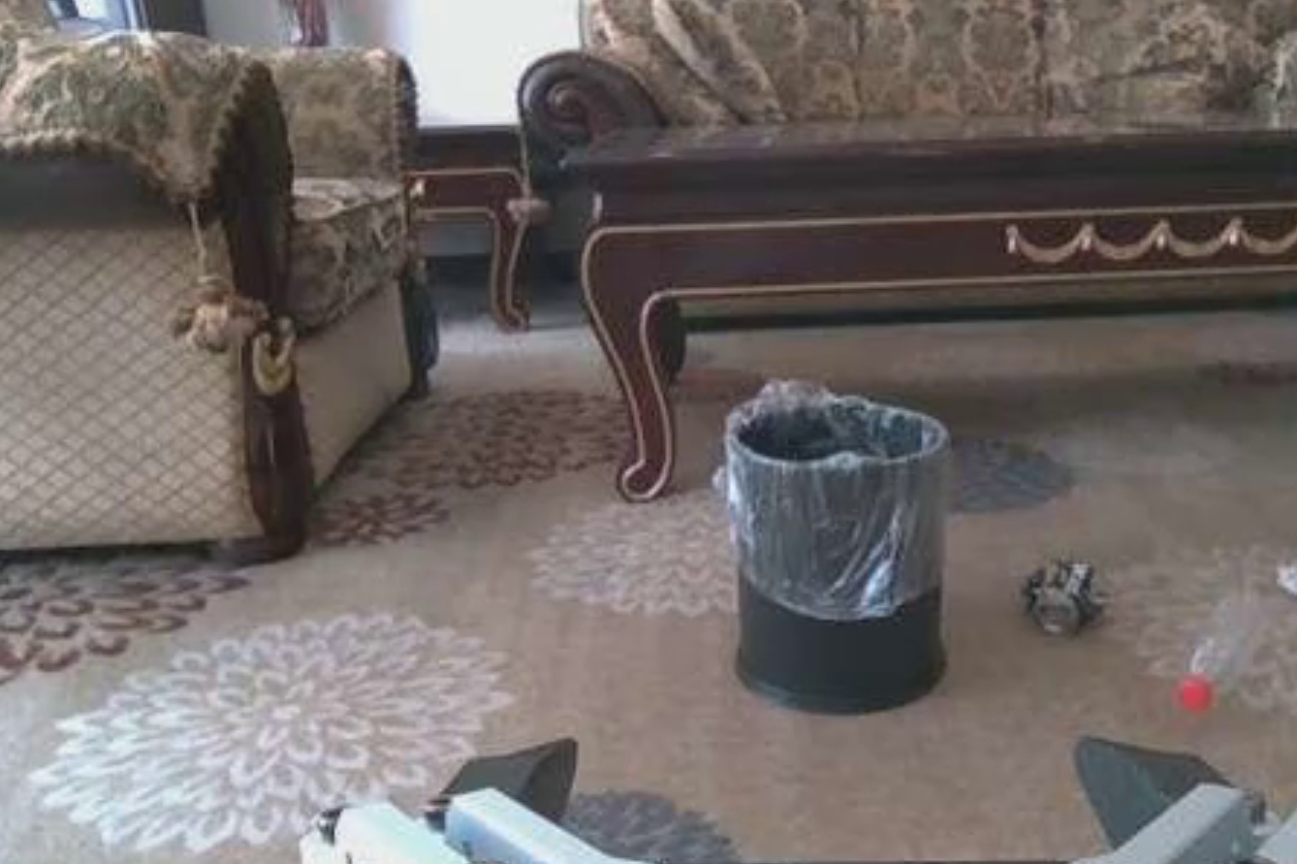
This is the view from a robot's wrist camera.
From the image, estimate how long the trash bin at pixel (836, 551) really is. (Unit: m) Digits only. 0.34
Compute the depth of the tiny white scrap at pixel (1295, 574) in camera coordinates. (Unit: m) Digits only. 1.38
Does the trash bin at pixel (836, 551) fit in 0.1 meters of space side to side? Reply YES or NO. NO
